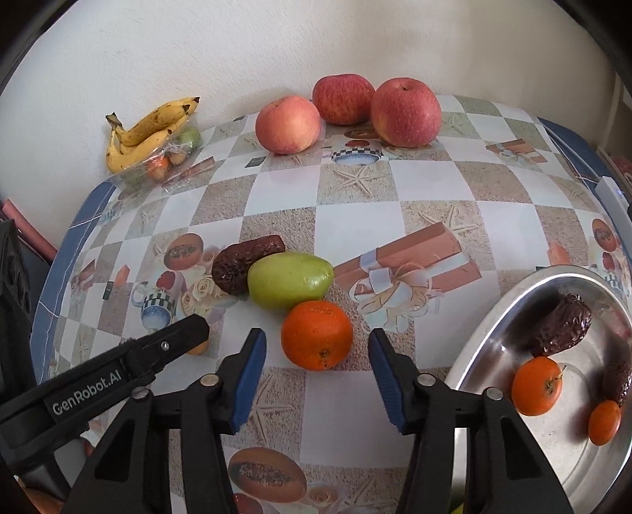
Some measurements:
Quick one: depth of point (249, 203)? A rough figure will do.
about 22 centimeters
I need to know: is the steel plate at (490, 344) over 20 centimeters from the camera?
no
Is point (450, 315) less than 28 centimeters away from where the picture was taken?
yes
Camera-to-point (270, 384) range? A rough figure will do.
about 14 centimeters
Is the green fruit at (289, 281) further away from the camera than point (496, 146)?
no
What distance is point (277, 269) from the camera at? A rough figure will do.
about 14 centimeters
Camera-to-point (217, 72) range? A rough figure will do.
about 27 centimeters
